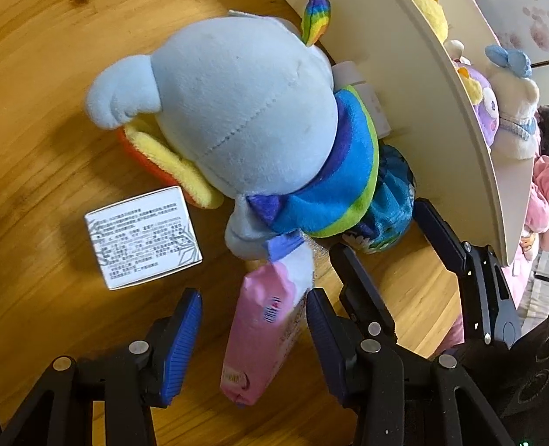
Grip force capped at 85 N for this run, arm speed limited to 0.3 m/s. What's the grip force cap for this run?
The grip force is capped at 85 N.
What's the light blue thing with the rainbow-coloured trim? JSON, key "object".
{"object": "plush toy"}
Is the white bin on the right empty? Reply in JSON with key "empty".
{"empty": false}
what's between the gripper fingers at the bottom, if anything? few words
a pink and white pack
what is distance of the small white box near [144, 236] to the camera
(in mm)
Around 93 mm
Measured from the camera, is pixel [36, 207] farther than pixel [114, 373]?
Yes
